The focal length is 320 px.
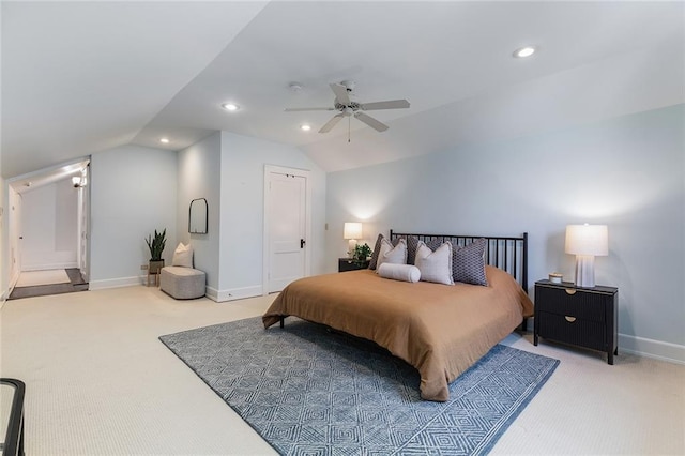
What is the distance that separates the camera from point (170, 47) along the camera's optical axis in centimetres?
209

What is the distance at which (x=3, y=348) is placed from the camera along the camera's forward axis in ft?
10.0

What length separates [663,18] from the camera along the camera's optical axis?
2.14 metres

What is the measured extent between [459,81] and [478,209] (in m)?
1.77

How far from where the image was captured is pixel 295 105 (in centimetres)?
376

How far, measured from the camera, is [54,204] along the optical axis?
834cm

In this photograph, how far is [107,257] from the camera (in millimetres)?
5828

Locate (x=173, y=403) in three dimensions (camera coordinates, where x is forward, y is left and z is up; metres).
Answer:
(2.19, 1.17, -1.21)

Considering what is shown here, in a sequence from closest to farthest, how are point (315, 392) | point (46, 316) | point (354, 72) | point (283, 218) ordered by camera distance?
point (315, 392) → point (354, 72) → point (46, 316) → point (283, 218)

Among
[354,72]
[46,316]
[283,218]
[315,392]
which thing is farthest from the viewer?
[283,218]

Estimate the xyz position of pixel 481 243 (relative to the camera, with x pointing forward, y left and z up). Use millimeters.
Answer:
(3588, -1572, -176)

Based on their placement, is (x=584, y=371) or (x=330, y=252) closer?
(x=584, y=371)

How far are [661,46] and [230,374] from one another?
4.30 metres

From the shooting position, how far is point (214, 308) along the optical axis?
181 inches

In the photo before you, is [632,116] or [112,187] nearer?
[632,116]

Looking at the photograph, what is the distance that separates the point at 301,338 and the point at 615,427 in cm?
261

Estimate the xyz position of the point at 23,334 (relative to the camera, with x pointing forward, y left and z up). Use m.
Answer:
(3.43, 3.47, -1.16)

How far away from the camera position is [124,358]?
289 cm

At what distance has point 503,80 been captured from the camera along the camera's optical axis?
3064 millimetres

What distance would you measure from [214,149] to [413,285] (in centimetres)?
385

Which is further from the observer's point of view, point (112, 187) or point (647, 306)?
point (112, 187)

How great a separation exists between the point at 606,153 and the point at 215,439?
423cm

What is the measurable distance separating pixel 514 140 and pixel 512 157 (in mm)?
209
